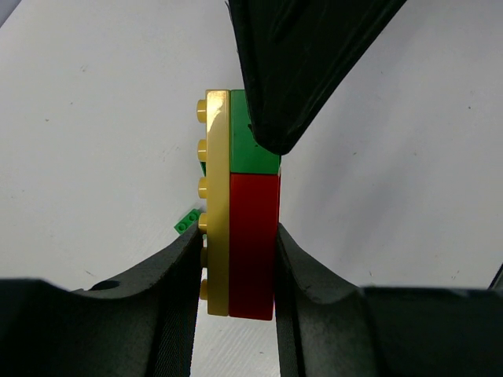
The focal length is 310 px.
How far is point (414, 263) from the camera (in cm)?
33.5
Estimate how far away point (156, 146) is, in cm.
38.0
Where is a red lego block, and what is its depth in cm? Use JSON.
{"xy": [254, 192], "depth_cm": 12.3}
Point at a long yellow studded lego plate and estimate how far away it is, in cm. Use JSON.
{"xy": [215, 184], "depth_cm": 12.4}
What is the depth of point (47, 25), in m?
0.420
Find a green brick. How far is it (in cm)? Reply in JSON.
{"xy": [250, 159], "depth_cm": 12.0}
